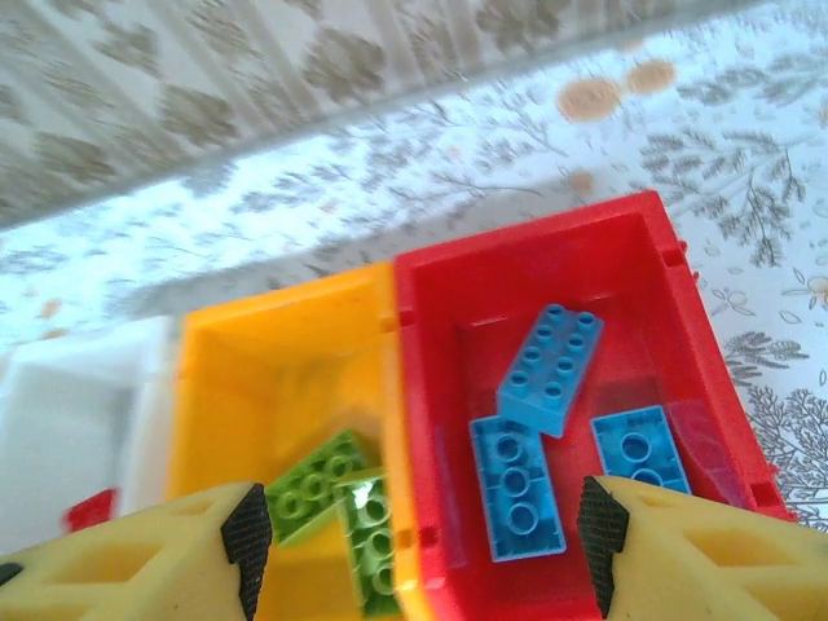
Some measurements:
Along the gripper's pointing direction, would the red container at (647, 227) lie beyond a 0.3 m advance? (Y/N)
N.
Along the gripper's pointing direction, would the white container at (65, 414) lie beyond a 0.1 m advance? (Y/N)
Y.
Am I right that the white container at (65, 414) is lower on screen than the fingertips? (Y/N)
N.
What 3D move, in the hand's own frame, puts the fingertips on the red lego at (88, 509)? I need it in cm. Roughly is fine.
19 to the left, 15 down, 14 forward
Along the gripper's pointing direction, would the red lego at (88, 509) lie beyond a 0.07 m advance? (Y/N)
Y.
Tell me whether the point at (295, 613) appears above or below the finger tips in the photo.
Below.
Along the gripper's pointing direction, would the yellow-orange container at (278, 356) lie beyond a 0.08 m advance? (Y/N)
Y.
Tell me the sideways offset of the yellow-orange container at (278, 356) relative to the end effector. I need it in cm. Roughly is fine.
8 to the left
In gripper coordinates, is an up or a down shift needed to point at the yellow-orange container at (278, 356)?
down
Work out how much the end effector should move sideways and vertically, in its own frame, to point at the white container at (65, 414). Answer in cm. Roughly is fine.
22 to the left, 12 down
